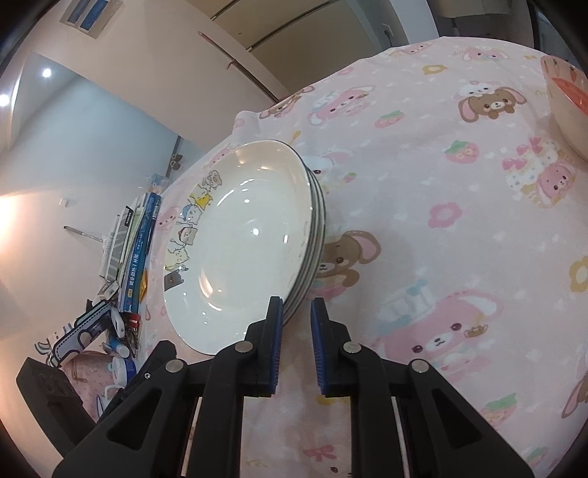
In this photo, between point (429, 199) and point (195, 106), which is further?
point (195, 106)

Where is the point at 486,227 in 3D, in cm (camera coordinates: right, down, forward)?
(13.5, -1.2, 11.4)

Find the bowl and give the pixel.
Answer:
(567,106)

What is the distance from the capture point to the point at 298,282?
0.438 ft

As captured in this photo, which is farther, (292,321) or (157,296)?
(157,296)

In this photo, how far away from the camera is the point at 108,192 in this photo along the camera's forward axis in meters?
1.880

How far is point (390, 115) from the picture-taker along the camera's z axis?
188 mm

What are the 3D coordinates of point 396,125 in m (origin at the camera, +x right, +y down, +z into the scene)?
(0.100, -0.116, 0.181)

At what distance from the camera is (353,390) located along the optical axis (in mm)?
63

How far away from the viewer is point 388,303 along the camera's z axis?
0.142 metres

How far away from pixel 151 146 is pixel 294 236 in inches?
136.50

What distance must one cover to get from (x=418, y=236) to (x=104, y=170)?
3.020m

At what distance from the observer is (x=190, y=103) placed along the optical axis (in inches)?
50.41

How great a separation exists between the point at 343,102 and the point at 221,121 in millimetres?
1594

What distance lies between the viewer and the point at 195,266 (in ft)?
0.801

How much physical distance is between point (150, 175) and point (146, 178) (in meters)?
0.097

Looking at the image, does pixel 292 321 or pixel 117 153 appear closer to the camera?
pixel 292 321

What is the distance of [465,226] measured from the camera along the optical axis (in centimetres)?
12.4
